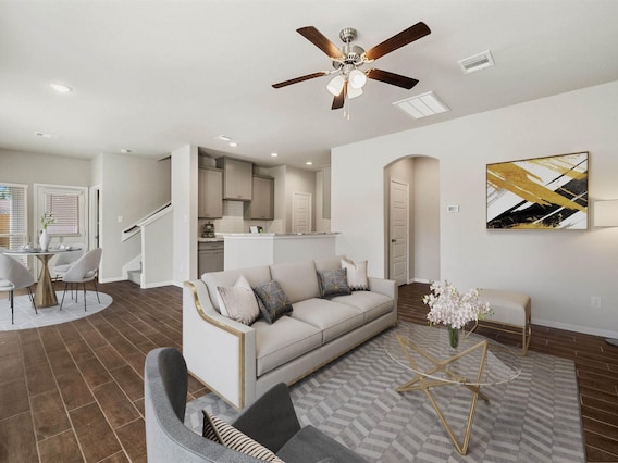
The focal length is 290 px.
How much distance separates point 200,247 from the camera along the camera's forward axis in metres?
5.73

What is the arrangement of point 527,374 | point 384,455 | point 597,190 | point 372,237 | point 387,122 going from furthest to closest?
point 372,237 > point 387,122 > point 597,190 > point 527,374 > point 384,455

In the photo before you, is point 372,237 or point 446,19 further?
point 372,237

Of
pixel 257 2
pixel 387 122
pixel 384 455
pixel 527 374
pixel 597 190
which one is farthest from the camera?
pixel 387 122

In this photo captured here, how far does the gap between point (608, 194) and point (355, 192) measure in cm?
328

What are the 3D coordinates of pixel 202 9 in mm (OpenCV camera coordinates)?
(-748, -1562, 2036)

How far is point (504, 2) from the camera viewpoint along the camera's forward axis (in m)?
2.04

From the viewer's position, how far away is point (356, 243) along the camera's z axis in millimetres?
5437

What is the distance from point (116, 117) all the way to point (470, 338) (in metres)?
4.91

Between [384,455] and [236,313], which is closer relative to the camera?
[384,455]

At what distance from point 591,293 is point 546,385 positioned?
1793 millimetres

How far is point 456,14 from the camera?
7.00 ft

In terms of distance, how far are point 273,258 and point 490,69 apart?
3513 millimetres

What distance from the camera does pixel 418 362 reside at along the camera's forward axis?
191 cm

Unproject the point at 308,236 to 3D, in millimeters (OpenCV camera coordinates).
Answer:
(-18, 88, 5145)

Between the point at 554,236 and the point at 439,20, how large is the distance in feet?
9.54

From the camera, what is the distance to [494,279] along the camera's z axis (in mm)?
3939

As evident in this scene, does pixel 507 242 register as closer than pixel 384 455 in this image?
No

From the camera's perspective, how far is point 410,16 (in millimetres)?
2143

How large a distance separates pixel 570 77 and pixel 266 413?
13.6 feet

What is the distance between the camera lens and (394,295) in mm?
3354

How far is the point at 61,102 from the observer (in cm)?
351

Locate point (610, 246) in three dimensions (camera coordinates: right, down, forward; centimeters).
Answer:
(329, 16, 326)
